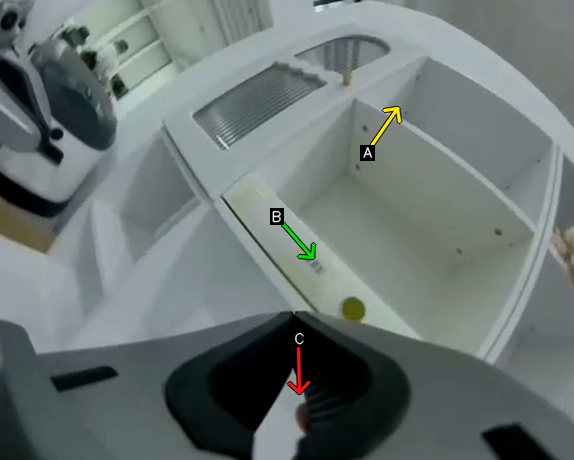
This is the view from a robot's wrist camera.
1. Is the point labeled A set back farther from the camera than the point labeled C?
yes
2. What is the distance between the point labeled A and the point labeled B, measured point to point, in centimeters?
48.9
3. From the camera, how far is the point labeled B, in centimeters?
22.4
